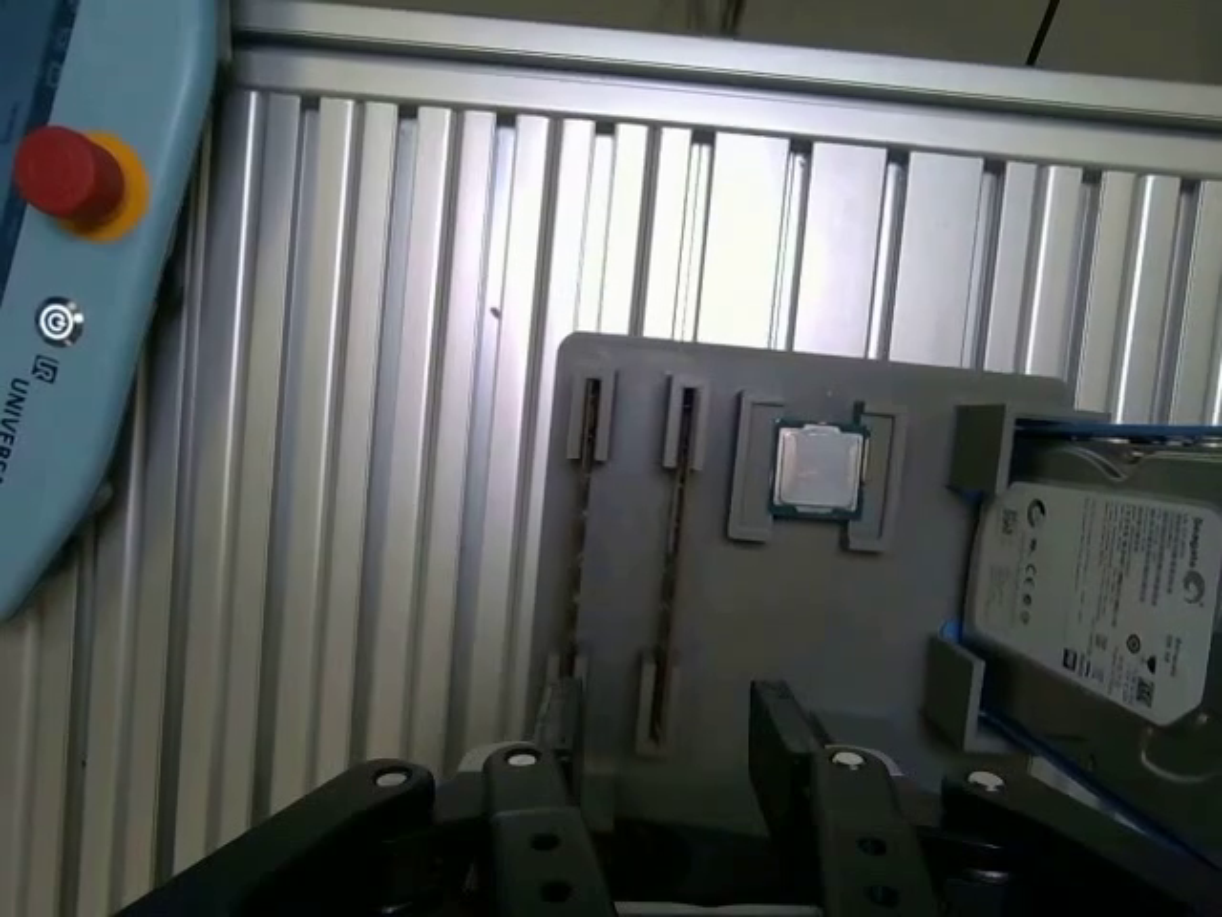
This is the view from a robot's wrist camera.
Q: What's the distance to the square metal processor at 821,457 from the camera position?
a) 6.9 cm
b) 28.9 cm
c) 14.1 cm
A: b)
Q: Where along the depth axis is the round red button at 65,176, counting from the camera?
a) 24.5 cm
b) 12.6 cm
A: a)
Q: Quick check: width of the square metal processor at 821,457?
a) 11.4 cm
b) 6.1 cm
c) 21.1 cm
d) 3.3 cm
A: d)
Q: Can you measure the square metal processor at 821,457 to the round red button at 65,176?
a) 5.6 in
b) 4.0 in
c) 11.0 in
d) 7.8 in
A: c)
